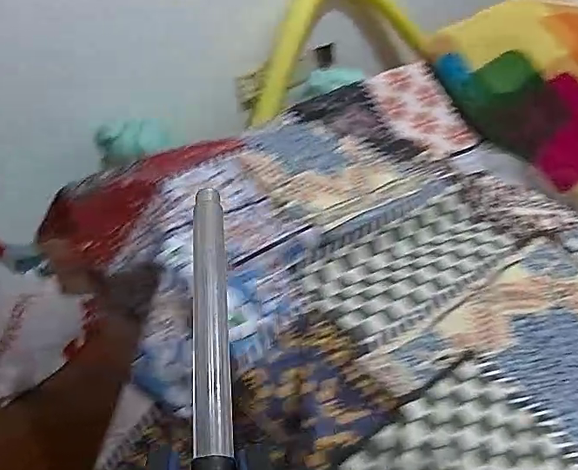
Which is closer to the camera if you compare point (x=413, y=346) and point (x=453, y=58)? -> point (x=413, y=346)
Which is closer to the camera if you compare point (x=388, y=126) and point (x=87, y=340)? -> point (x=388, y=126)
Which is closer to the camera if you compare point (x=124, y=205) and point (x=482, y=74)? -> point (x=124, y=205)
Find the depth of point (x=340, y=246). In inches, please. Number only. -> 18.7
Give an estimate of the distance between point (x=340, y=246) and point (x=482, y=74). In inches, please. Number only. -> 18.3
Give an estimate of the distance between point (x=388, y=126) and point (x=87, y=340). In inches, please. Number only. -> 28.6
